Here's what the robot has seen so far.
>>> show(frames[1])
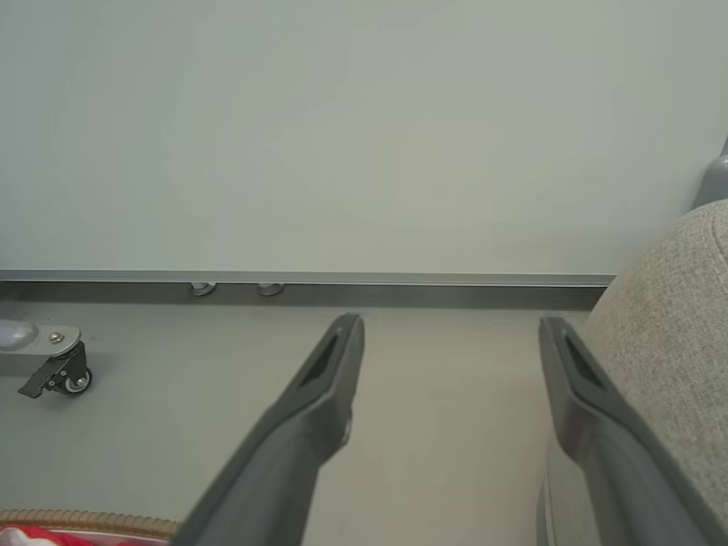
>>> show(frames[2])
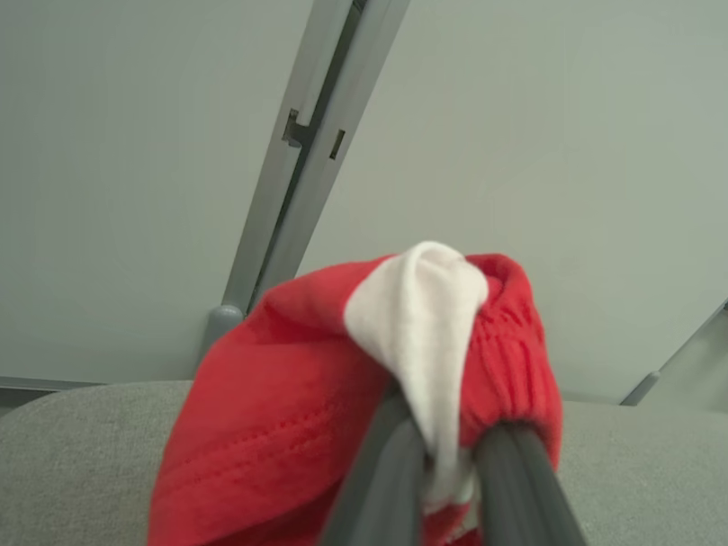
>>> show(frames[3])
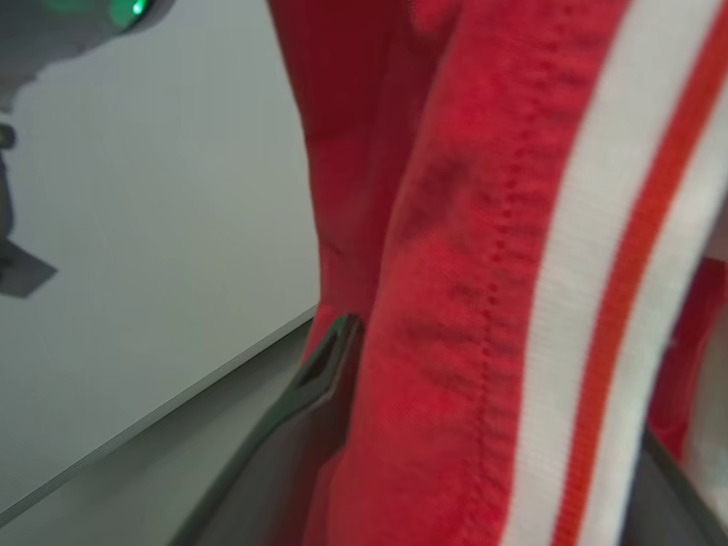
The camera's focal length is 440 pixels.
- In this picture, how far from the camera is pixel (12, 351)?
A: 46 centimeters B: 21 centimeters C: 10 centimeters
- A
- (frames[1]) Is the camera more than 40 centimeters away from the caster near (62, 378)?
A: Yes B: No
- A
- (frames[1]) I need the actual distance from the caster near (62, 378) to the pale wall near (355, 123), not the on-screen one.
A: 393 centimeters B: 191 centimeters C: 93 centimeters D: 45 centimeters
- D
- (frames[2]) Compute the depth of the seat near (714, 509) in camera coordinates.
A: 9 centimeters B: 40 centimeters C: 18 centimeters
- B
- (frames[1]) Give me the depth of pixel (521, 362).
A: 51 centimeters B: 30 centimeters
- A
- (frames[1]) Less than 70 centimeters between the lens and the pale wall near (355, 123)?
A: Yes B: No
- A
